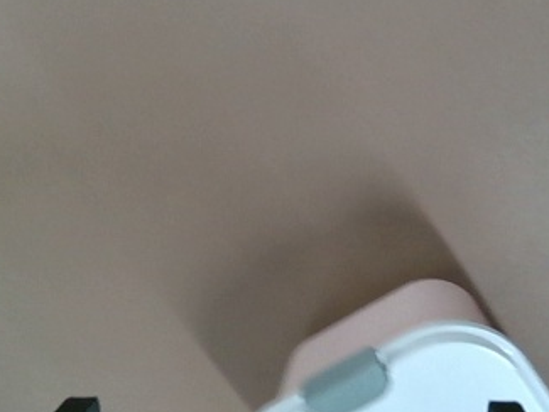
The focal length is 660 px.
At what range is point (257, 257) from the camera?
613 millimetres

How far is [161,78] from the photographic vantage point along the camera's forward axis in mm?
569

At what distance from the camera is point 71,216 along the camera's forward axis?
2.042 feet

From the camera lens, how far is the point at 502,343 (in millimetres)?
455

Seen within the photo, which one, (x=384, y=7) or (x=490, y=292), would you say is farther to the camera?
(x=490, y=292)

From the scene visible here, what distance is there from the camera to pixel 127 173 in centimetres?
60.2

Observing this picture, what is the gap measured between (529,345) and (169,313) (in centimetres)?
34.6

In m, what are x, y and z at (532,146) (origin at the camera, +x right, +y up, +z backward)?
(0.223, 0.052, -0.547)

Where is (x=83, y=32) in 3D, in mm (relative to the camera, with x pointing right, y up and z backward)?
(-160, 147, -565)

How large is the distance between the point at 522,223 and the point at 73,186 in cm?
40.8

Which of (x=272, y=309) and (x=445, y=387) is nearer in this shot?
(x=445, y=387)

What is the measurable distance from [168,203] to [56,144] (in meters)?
0.111

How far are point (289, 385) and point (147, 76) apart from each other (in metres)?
0.290

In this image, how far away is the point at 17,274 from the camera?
650 millimetres

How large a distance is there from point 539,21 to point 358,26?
14.8 centimetres

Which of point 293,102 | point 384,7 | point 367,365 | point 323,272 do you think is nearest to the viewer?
point 367,365

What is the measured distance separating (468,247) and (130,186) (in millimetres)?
311

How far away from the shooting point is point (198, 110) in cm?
57.4

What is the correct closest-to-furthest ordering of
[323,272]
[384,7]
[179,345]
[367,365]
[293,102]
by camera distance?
[367,365]
[384,7]
[293,102]
[323,272]
[179,345]

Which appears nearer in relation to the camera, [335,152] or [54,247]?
[335,152]

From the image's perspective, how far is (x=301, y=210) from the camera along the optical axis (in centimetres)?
59.3

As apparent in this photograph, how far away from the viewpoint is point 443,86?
541 millimetres

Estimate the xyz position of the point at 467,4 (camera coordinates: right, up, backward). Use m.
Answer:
(0.157, 0.165, -0.517)
